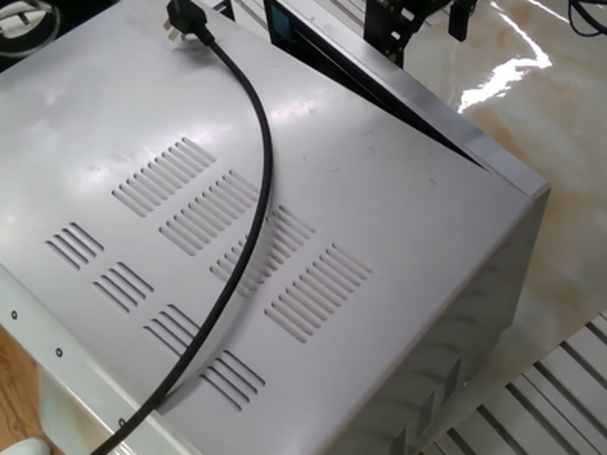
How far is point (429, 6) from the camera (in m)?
0.671
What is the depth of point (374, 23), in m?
0.660
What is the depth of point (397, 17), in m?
0.681
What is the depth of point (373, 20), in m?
0.660
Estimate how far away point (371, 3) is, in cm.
65.0
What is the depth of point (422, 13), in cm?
67.0
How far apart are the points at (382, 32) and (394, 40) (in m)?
0.028
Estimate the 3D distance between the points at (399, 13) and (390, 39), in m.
0.035
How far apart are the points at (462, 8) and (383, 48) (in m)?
0.115
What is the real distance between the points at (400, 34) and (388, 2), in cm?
5.0
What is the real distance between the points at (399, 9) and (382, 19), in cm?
4.7
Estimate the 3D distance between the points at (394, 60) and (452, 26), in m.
0.095
